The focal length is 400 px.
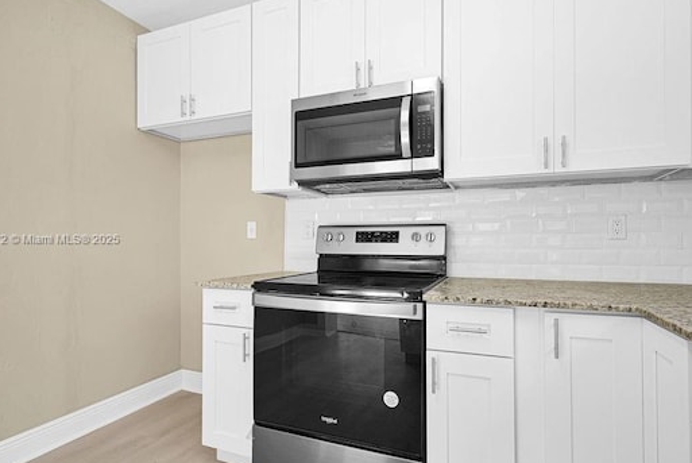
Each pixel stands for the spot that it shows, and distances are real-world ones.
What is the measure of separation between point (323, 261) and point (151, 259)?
4.32ft

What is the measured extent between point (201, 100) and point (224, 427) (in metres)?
1.79

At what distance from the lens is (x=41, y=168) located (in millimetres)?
2268

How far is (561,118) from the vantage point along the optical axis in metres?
1.61

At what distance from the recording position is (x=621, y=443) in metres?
1.25

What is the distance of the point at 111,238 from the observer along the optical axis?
2.64m

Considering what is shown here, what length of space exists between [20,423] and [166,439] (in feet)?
2.24

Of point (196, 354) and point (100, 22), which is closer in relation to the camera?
point (100, 22)

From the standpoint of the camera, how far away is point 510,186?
1.99 meters

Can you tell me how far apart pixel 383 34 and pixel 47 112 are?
6.00ft

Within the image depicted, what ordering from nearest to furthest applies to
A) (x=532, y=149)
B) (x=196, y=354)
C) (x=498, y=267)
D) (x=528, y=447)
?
(x=528, y=447) → (x=532, y=149) → (x=498, y=267) → (x=196, y=354)

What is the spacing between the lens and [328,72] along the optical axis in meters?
2.06

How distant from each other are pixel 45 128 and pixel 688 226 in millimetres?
3199

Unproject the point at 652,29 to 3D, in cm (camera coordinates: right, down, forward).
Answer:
(117, -77, 148)

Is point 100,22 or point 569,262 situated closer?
point 569,262

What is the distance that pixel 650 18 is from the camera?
148 cm

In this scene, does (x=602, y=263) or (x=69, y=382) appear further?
(x=69, y=382)

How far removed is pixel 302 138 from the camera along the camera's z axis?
2062 millimetres

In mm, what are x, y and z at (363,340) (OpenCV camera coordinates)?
(75, 440, 1614)

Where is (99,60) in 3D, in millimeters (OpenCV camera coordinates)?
(-1460, -1018, 2552)

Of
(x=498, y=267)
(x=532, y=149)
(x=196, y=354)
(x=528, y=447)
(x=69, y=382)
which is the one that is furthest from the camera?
(x=196, y=354)

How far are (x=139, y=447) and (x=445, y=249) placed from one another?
196 cm

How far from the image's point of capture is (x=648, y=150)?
148 cm
